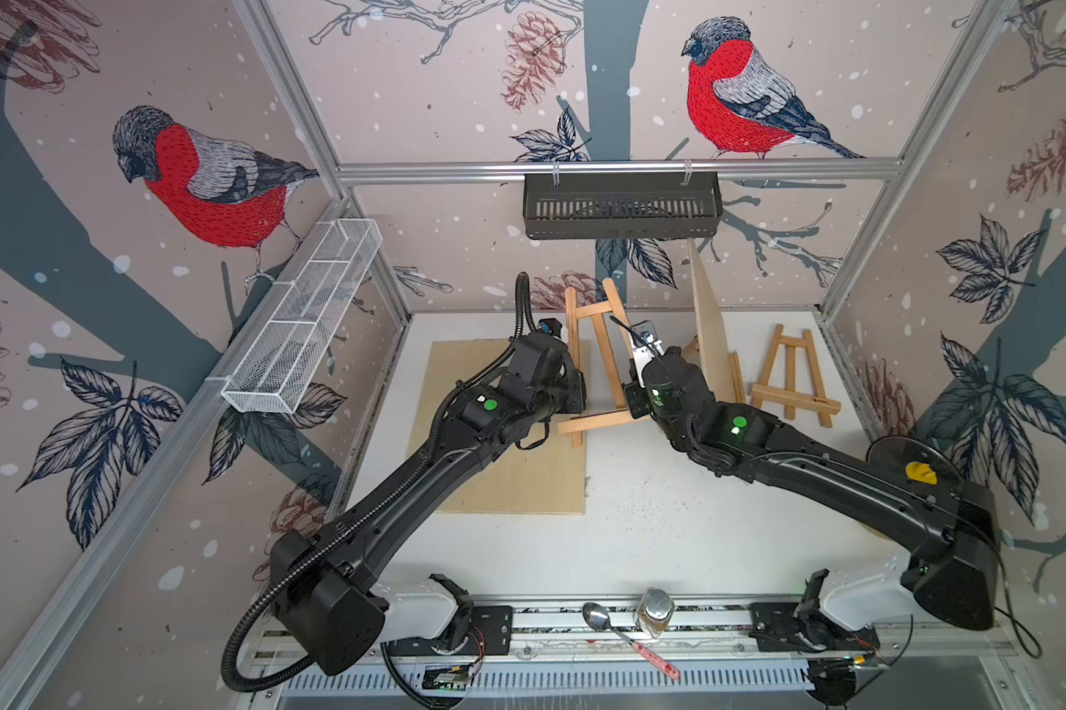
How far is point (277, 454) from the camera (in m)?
0.802
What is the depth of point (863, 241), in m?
1.064
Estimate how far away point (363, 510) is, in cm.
43.5
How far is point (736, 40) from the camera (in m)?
0.792
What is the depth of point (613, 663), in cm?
72.6
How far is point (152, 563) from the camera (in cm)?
60.6
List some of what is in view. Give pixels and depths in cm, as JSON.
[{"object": "black hanging basket", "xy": [563, 206], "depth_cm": 107.8}, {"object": "white wire mesh basket", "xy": [269, 379], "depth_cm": 70.6}, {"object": "small metal cup", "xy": [655, 611], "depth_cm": 67.0}, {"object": "horizontal aluminium rail", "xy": [687, 173], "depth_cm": 91.6}, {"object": "metal spoon red handle", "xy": [596, 617], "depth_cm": 76.0}]
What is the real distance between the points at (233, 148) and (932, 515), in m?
1.060
